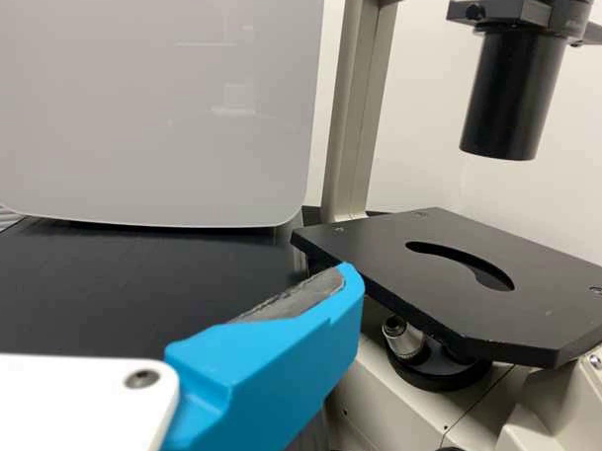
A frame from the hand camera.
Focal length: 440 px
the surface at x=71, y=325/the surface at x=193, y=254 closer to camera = the surface at x=71, y=325
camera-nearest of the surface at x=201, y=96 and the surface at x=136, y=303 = the surface at x=136, y=303
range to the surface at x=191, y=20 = 41.3cm
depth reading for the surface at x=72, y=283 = 40.1cm
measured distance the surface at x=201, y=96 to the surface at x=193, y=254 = 16.2cm
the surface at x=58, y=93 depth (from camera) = 43.8cm
